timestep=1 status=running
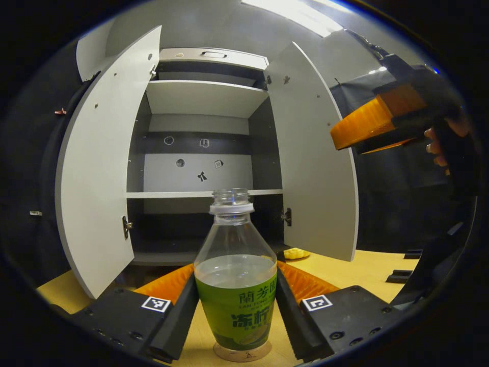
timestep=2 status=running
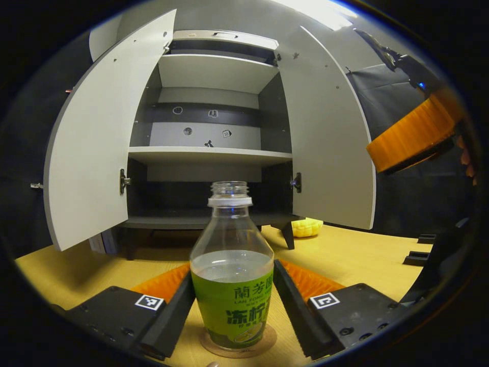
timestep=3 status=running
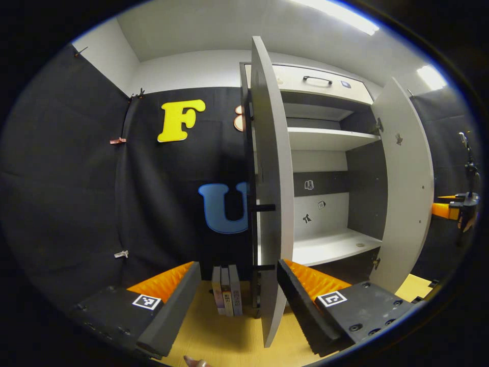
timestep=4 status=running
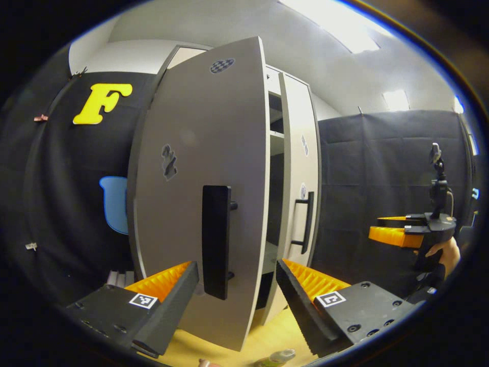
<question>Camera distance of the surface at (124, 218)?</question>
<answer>about 59.4 cm</answer>
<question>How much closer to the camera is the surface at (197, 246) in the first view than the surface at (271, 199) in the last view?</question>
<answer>18.1 cm</answer>
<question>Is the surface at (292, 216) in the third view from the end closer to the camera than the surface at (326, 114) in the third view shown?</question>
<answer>yes</answer>
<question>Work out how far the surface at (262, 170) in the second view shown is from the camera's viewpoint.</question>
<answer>about 70.7 cm</answer>
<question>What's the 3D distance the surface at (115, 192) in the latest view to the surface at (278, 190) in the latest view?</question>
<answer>about 73.8 cm</answer>
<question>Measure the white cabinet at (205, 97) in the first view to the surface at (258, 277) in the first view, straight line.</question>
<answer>about 71.3 cm</answer>
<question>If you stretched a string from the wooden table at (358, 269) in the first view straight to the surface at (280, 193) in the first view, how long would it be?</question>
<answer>about 46.3 cm</answer>
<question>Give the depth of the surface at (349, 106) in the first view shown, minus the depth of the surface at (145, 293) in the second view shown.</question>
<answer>86.4 cm</answer>
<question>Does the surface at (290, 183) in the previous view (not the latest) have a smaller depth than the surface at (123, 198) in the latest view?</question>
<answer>yes</answer>
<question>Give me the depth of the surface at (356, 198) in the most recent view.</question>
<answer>about 67.0 cm</answer>
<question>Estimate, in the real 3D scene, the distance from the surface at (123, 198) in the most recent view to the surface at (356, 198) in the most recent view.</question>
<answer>about 111.8 cm</answer>
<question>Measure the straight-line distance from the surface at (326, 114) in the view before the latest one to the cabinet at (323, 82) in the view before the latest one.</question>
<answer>about 21.7 cm</answer>
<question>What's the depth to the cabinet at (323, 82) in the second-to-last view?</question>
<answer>about 44.0 cm</answer>
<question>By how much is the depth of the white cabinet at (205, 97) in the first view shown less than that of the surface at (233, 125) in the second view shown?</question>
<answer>13.1 cm</answer>
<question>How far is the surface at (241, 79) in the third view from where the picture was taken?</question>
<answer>about 44.4 cm</answer>
